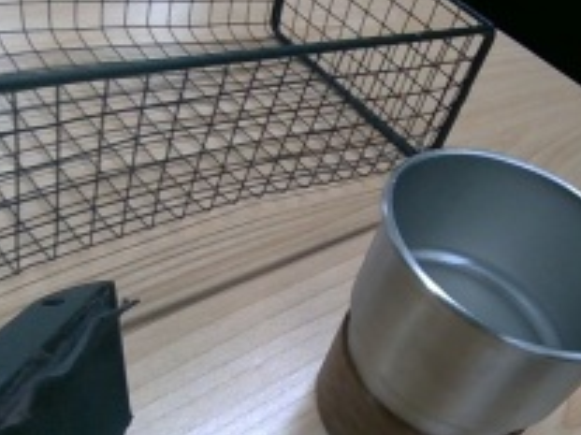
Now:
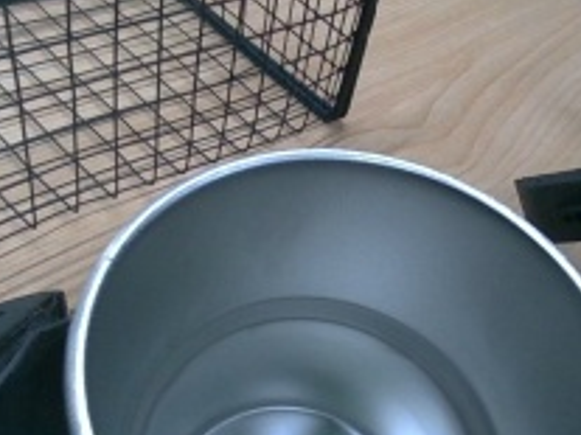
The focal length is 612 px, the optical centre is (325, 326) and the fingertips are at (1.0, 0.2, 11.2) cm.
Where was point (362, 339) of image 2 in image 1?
[476, 287]
